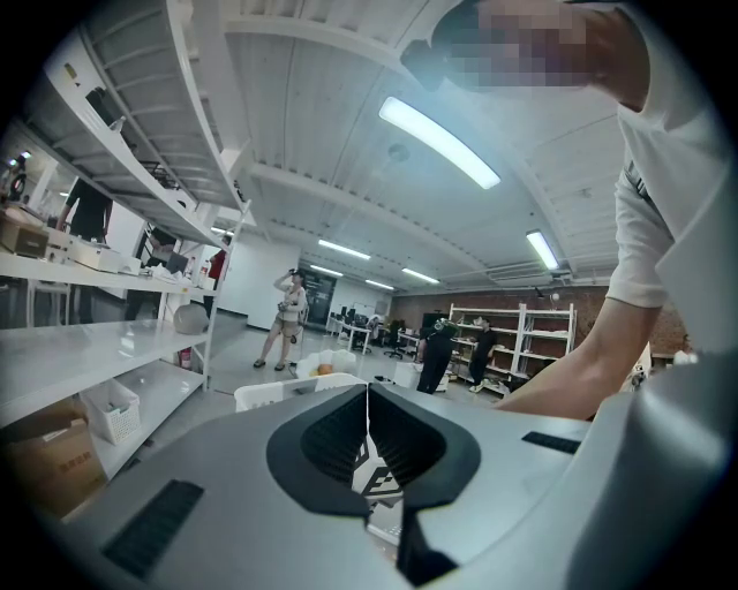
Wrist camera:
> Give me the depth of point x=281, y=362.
2.61 meters
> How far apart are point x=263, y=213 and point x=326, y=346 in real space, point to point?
3.68 meters
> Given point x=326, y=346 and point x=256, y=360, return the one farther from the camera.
point x=326, y=346
